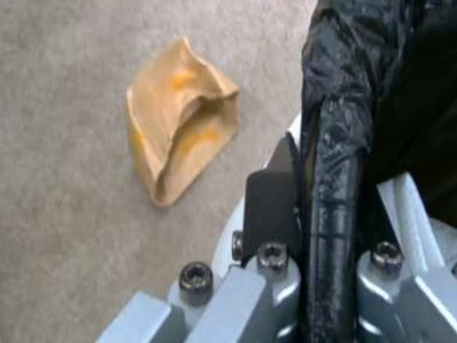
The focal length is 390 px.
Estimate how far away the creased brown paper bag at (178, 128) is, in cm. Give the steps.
True span: about 13.3 cm
Edges: (132, 84), (211, 159)
Span in the image = sqrt((211 - 132)^2 + (159 - 84)^2) = 109 px
Depth = focal length * true span / span in the image = 390 * 13.3 / 109 = 47.6 cm
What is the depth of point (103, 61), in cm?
57.4
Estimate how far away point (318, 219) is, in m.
0.10
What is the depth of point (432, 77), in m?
0.16
